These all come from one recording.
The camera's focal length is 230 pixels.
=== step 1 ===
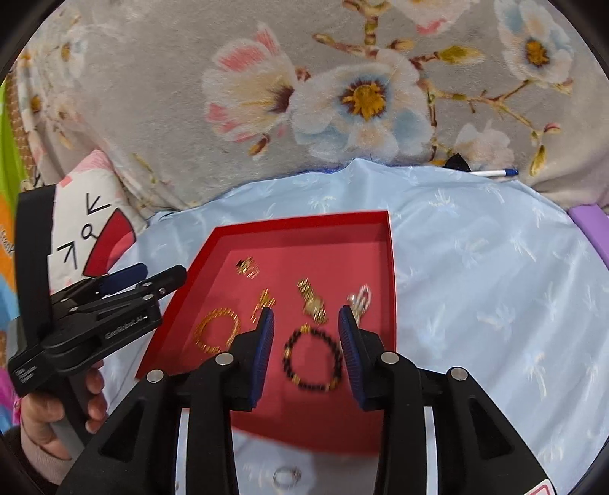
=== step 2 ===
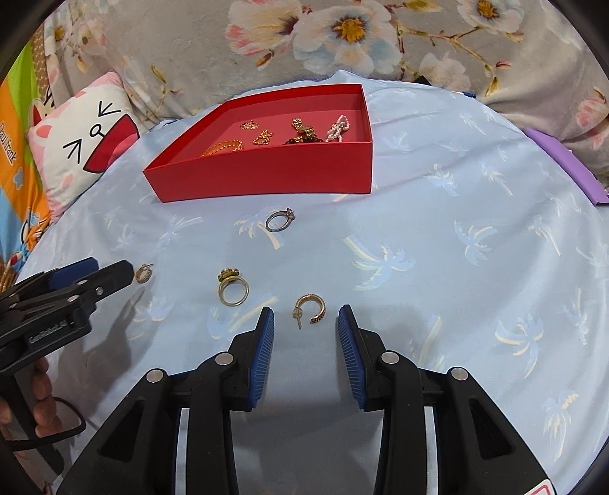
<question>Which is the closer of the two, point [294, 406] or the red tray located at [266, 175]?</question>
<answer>point [294, 406]</answer>
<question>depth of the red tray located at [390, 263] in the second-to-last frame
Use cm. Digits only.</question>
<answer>21.4</answer>
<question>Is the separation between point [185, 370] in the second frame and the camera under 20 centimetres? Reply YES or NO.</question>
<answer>YES</answer>
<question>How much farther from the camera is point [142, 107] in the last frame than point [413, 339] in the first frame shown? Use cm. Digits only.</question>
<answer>28.2</answer>
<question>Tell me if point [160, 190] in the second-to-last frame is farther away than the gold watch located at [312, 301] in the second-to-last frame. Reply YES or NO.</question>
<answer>YES</answer>
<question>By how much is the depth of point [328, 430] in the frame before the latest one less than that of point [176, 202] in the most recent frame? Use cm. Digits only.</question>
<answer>8.0</answer>
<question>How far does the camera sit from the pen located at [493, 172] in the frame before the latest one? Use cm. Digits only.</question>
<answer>29.9</answer>
